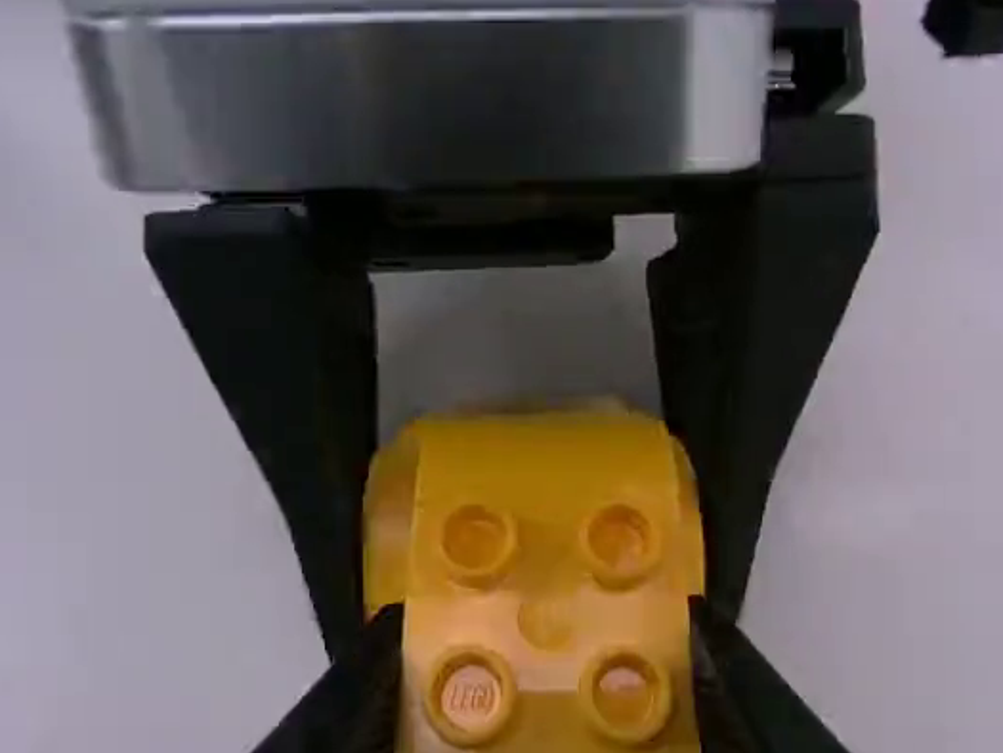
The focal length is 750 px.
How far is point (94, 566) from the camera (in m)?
0.147
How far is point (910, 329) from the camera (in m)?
0.180
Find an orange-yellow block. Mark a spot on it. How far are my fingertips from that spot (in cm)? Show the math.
Where the fingertips would meet: at (554, 643), depth ≈ 9.5 cm
Orange-yellow block: at (535, 539), depth ≈ 8.8 cm
Forward = object depth − fingertip depth = 8.8 − 9.5 = -0.7 cm
Right of the fingertips ≈ -0.2 cm
Down from the fingertips ≈ -1.5 cm
Total distance = √(forward² + right² + down²) = √((-0.7)² + (-0.2)² + (-1.5)²) = 1.7 cm
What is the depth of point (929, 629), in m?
0.143
